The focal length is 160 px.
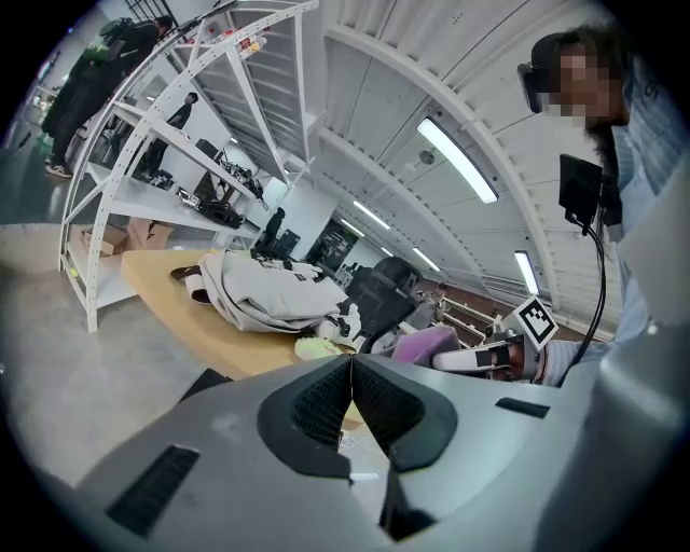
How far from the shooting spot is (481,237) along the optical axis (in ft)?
8.788

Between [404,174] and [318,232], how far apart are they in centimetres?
317.9

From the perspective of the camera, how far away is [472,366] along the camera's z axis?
0.161 meters

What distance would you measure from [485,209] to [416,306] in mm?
2349

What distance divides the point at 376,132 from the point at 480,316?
4729 millimetres

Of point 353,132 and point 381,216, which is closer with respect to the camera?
point 353,132

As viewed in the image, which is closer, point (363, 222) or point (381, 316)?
point (381, 316)

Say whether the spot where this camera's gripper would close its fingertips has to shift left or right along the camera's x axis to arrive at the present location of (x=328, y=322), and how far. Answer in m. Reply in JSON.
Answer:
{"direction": "left", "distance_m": 0.059}

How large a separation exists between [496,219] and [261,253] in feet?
13.025

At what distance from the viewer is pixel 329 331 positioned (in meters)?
0.394

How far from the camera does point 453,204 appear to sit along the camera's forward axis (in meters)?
2.477

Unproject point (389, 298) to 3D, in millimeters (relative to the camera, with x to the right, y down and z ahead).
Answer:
(245, 128, 954)

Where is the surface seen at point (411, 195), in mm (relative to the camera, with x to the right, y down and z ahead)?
(1254, -1630, 2963)

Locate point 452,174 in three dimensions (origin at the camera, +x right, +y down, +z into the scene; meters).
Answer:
(1.500, -1.492, 1.904)

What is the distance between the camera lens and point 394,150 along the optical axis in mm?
2192

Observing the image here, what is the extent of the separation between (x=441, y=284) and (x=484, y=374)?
5.468 metres

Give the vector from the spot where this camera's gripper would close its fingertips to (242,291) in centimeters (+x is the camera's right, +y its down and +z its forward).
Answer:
(-21.1, -2.5, 16.8)

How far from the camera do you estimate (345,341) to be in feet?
1.477

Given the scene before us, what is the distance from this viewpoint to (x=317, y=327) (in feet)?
1.303

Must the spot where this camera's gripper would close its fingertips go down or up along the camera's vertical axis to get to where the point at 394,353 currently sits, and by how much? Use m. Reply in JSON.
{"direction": "down", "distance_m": 0.054}

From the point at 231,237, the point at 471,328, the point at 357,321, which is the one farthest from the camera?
the point at 471,328

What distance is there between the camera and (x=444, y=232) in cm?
326.0

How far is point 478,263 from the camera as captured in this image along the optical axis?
3.590 meters

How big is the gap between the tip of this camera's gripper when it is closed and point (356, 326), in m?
0.408

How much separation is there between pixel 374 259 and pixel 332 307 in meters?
4.875

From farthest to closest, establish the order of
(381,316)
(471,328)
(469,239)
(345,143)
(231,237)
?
(471,328) > (469,239) > (345,143) > (231,237) > (381,316)
